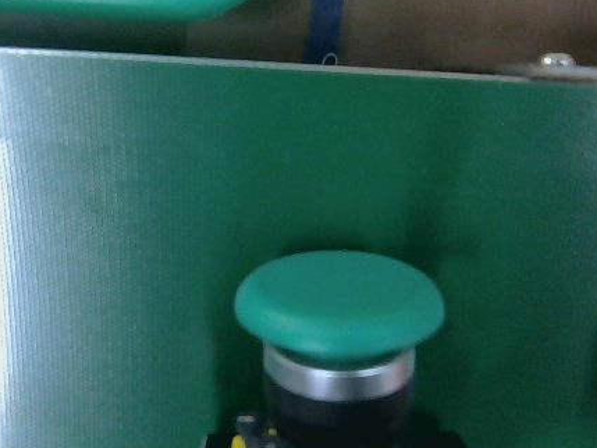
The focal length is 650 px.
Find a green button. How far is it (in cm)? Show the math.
Pixel: (334, 306)
Edge pixels: (235, 306), (443, 306)
Apparent span = 443 - 235 = 208 px
Real span: about 4.0 cm
Depth = focal length * real span / apparent span = 650 * 4.0 / 208 = 12.5 cm
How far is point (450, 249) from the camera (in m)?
0.139
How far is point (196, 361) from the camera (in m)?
0.145
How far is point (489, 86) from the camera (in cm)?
12.9
